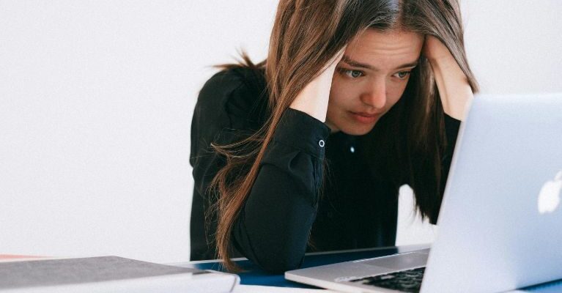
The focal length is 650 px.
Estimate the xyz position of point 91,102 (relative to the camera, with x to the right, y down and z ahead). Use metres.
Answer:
(-0.68, -0.16, 2.34)

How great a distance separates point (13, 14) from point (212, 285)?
176cm

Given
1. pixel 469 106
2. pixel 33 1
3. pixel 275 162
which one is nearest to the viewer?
pixel 469 106

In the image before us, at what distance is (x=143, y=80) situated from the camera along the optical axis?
2439 millimetres

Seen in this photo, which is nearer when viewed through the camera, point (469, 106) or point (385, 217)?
point (469, 106)

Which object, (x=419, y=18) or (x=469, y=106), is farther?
(x=419, y=18)

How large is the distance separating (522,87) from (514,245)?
2454mm

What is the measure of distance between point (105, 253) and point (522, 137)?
1.94 metres

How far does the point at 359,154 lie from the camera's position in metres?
1.61

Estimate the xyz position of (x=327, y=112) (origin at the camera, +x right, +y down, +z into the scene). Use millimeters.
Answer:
(101, -73, 1399)

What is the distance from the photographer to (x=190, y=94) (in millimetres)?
2541

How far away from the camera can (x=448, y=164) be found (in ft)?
5.08

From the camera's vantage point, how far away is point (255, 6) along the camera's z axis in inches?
105

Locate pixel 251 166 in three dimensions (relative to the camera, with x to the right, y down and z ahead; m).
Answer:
(-0.05, 0.04, 1.20)

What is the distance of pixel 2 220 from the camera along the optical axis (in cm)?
221

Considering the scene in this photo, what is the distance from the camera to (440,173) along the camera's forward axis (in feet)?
5.02

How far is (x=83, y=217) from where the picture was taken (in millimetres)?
2350

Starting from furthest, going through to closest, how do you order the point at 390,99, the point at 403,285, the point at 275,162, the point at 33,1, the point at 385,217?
1. the point at 33,1
2. the point at 385,217
3. the point at 390,99
4. the point at 275,162
5. the point at 403,285

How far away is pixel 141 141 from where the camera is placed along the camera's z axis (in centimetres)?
245

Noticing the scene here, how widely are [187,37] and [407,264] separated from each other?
172 centimetres

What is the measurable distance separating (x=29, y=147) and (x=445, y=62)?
1.51 metres

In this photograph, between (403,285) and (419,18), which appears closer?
(403,285)

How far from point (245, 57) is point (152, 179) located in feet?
3.60
